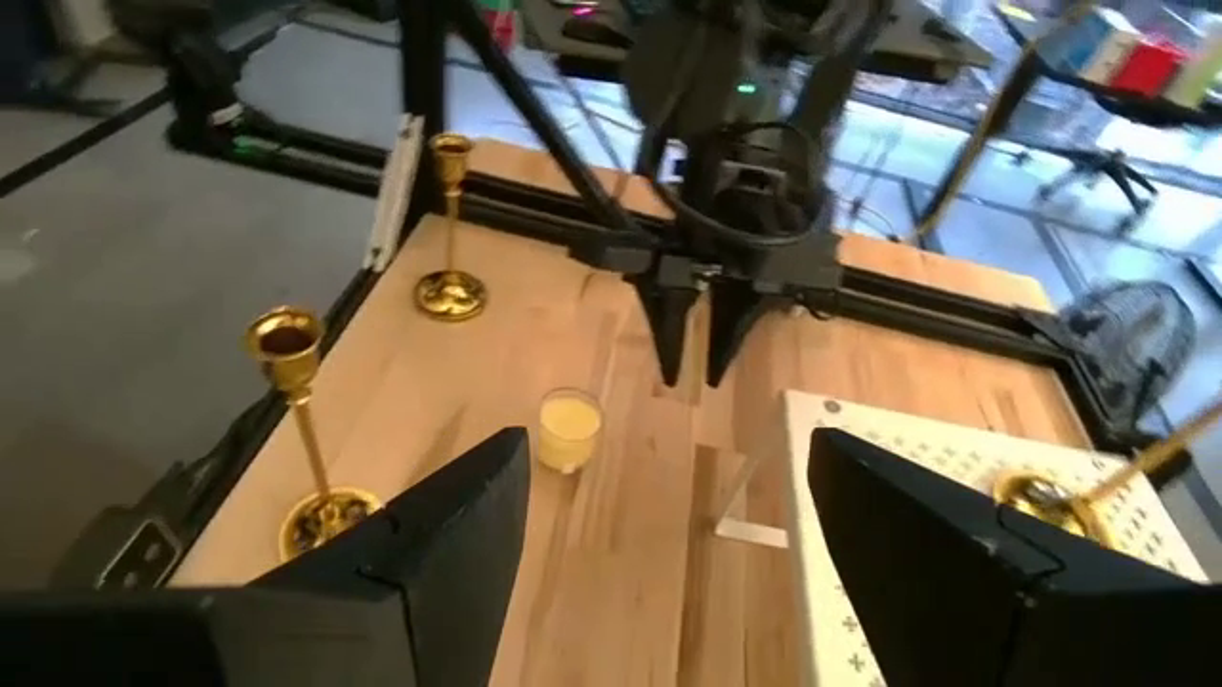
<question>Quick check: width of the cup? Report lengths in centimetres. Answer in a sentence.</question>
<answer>It measures about 4 cm.</answer>
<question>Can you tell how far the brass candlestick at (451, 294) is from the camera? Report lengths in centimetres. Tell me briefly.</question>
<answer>About 58 cm from the camera.</answer>
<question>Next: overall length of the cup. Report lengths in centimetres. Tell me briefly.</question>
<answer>Somewhere around 6 cm.</answer>
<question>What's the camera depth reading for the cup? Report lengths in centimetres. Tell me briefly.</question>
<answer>Roughly 47 cm from the viewpoint.</answer>
